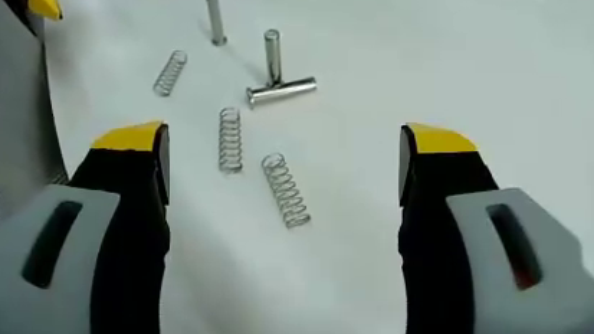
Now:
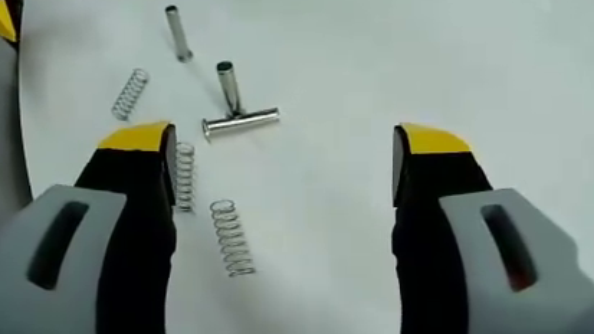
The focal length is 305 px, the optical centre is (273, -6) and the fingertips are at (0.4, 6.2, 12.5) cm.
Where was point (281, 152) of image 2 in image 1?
[320, 114]
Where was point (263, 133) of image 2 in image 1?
[303, 100]
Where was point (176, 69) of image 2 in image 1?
[212, 51]
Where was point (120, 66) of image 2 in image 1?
[157, 50]
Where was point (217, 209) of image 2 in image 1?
[268, 165]
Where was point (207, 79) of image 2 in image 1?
[244, 59]
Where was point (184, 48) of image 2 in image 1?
[220, 32]
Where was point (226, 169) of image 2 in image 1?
[271, 132]
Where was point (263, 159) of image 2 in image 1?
[305, 121]
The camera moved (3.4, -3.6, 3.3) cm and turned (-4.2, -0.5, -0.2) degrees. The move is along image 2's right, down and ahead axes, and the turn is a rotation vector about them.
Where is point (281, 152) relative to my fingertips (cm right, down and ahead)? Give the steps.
In image 1: (320, 114)
Lens distortion: too large to triangulate
Depth ≈ 19.8 cm
Right of the camera ≈ 0.5 cm
Down from the camera ≈ 11.3 cm
From the fingertips = (right, down, depth) − fingertips = (0.5, 11.3, 19.8) − (0.4, 6.2, 12.5) = (0.1, 5.1, 7.3) cm
Between the fingers? no
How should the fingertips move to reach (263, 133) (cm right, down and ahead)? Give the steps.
In image 1: (303, 100)
Lens distortion: too large to triangulate
Depth ≈ 21.3 cm
Right of the camera ≈ -0.7 cm
Down from the camera ≈ 10.4 cm
From the fingertips = (right, down, depth) − fingertips = (-0.7, 10.4, 21.3) − (0.4, 6.2, 12.5) = (-1.1, 4.2, 8.8) cm
Between the fingers? no
